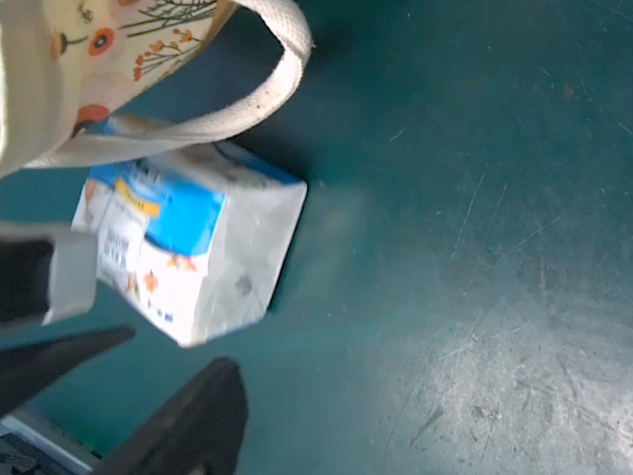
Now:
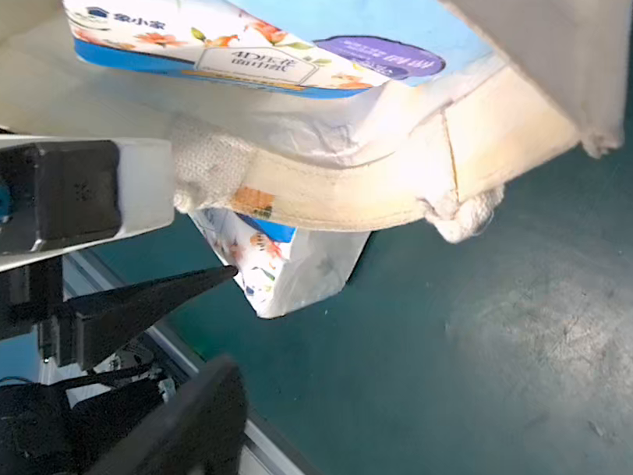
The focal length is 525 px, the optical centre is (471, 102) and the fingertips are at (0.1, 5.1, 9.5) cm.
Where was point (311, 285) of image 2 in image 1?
[231, 306]
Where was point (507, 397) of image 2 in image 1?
[405, 404]
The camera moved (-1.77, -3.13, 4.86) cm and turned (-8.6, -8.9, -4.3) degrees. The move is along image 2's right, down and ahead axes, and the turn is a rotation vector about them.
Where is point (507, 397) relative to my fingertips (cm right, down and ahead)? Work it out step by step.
Same point in image 1: (405, 404)
Lens distortion: small
Without the rotation = (405, 404) rotated by (8.6, 8.9, 4.3) degrees = (471, 302)
Parallax in y = 302 - 397 = -95 px
Pixels from centre = 302 - 102 = 200 px
Depth = (focal length * move down - pixels from centre * move ahead) / parallax = (525 * (-3.13) - 200 * 4.86) / (-95) = (-1643.25 - 972) / (-95) = -2615.25 / (-95) = 27.5 cm
Right of the camera ≈ 1.9 cm
Down from the camera ≈ 14.5 cm
From the fingertips = (right, down, depth) - fingertips = (1.9, 14.5, 27.5) - (0.1, 5.1, 9.5) = (1.8, 9.4, 18.0) cm
If I closed now, would that point be between the fingertips? no
